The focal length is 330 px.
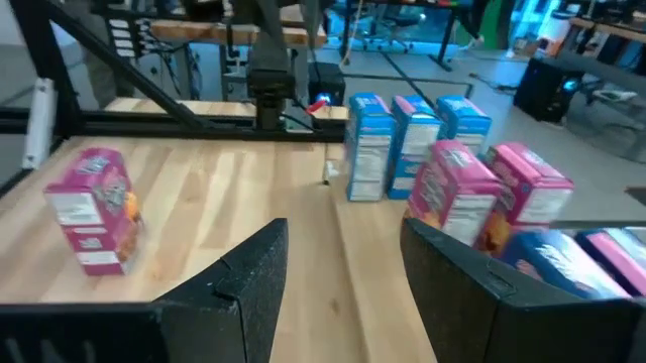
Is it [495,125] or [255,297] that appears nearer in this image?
[255,297]

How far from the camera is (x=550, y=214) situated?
30.0cm

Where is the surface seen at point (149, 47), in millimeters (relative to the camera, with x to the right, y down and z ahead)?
(-847, -649, 1615)

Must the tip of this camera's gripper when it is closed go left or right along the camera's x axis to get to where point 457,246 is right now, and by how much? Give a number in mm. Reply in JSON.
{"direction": "right", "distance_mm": 24}

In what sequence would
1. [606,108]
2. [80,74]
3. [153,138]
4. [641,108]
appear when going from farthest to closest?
1. [606,108]
2. [641,108]
3. [80,74]
4. [153,138]

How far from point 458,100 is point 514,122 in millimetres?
2909

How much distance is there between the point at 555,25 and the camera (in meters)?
3.405

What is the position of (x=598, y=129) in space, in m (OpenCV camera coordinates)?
(2.395, -0.424, 2.799)

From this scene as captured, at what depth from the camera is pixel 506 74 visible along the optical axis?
3.867 meters

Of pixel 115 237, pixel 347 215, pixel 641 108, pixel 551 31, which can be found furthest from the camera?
pixel 551 31

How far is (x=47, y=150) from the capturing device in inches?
21.20

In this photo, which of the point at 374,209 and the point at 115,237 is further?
the point at 374,209

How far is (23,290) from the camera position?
1.117 feet

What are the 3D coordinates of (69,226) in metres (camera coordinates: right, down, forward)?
(-0.247, 0.047, 0.319)

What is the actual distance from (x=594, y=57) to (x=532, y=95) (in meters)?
0.760

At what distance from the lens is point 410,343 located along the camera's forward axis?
0.282 meters

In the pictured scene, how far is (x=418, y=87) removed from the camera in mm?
3427

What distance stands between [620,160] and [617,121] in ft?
2.597

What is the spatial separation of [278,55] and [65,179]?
1.219 feet

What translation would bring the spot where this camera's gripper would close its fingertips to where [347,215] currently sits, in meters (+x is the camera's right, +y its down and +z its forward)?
(0.024, 0.028, 0.306)

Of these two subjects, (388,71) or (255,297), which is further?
(388,71)

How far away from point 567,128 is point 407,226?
3.501 meters

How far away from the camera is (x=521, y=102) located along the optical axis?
10.161 ft

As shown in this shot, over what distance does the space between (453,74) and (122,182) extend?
4.085m

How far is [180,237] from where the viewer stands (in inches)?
16.60

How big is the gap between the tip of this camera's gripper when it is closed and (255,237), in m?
0.035

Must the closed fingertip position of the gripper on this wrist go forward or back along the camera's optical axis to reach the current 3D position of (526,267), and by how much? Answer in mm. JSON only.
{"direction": "forward", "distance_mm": 107}
